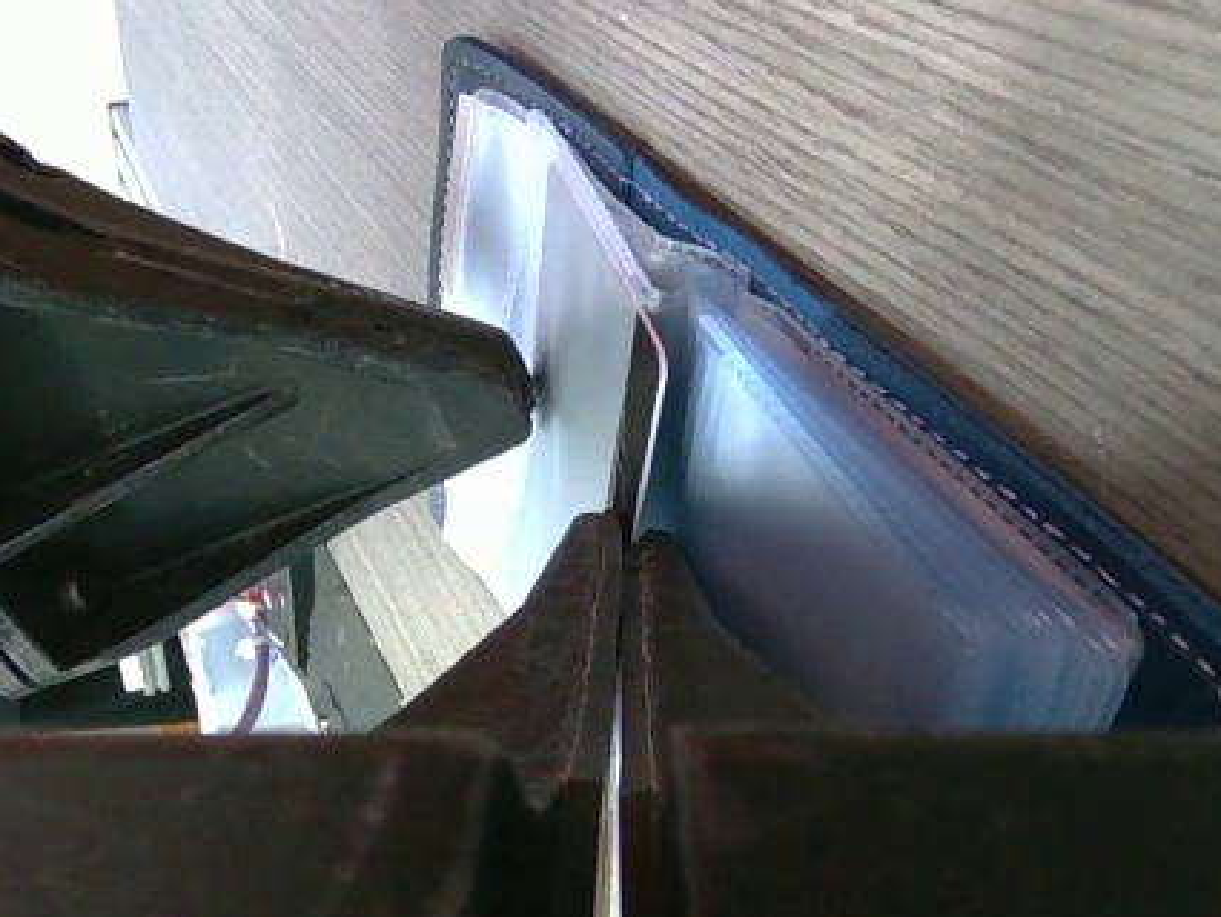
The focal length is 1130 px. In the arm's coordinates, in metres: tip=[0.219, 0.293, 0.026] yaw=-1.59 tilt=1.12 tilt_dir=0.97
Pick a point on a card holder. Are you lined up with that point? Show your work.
Card holder: at (1208, 674)
Where the gripper would land if lowered straight down: (706, 522)
Error right in the picture ≈ 0.076 m
Error up in the picture ≈ 0.019 m (measured parallel to the ground, though from here the point appears below the landing spot)
Picture right, in the arm's axes = (cos(yaw), sin(yaw)) = (cos(-1.59), sin(-1.59)) = (-0.019, -1.000)
Picture up, in the arm's axes = (-sin(yaw), cos(yaw)) = (1.000, -0.019)
Move = error right · picture right + error up · picture up = 0.076 · (-0.019, -1.000) + 0.019 · (1.000, -0.019) = (0.018, -0.076) m
New position = tip + move = (0.219, 0.293) + (0.018, -0.076) = (0.237, 0.217) m
Distance to move = √(0.018² + (-0.076)²) = 0.078 m
Lined up (within 0.02 m)? 0.078 ≥ 0.02, so no
